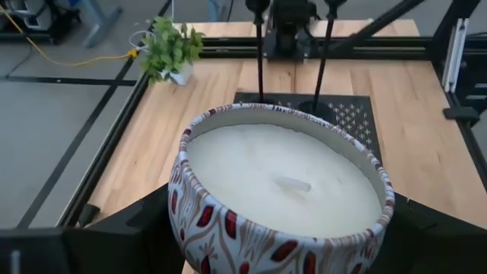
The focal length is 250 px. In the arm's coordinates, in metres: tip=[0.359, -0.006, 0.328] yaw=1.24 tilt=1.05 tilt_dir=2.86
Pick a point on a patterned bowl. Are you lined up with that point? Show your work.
Patterned bowl: pixel (281, 191)
Spot straight below the gripper: (268, 182)
Error right in the picture ≈ 0.005 m
Error up in the picture ≈ -0.016 m
Picture right, in the arm's axes = (cos(yaw), sin(yaw)) = (cos(1.24), sin(1.24)) = (0.325, 0.946)
Picture up, in the arm's axes = (-sin(yaw), cos(yaw)) = (-0.946, 0.325)
Move = error right · picture right + error up · picture up = 0.005 · (0.325, 0.946) + (-0.016) · (-0.946, 0.325) = (0.017, 0.000) m
New position = tip + move = (0.359, -0.006) + (0.017, 0.000) = (0.376, -0.006) m
Distance to move = √(0.017² + 0.000²) = 0.017 m
Lined up (within 0.02 m)? 0.017 < 0.02, so yes
